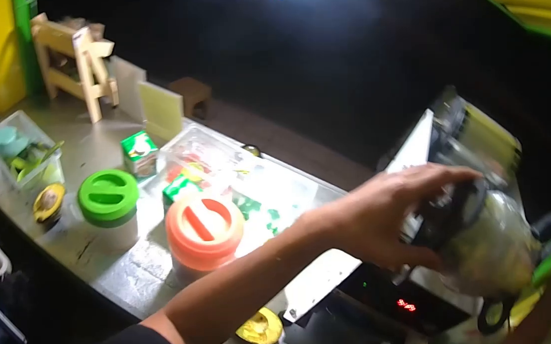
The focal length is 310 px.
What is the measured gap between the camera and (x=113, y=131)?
2.926 ft

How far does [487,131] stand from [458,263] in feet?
0.798

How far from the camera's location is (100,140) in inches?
33.39

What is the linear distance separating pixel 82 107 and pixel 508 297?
46.57 inches

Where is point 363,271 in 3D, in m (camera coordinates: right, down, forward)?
(0.122, 0.139, 0.400)

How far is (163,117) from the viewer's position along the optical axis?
2.724ft

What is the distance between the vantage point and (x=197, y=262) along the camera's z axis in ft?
1.580

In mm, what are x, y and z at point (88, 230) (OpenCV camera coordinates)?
(-465, 143, 652)

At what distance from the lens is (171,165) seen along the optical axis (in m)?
0.782

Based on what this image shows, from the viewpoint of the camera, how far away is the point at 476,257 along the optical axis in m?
0.262

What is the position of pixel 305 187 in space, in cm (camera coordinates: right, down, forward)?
(7.8, 3.9, 78.8)

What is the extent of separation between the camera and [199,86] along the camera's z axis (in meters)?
2.318

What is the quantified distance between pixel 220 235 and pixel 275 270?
0.692 ft

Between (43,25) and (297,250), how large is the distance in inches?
38.27

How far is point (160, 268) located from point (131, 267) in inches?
2.71

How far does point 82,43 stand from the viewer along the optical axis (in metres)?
0.640

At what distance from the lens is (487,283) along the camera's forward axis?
263 millimetres
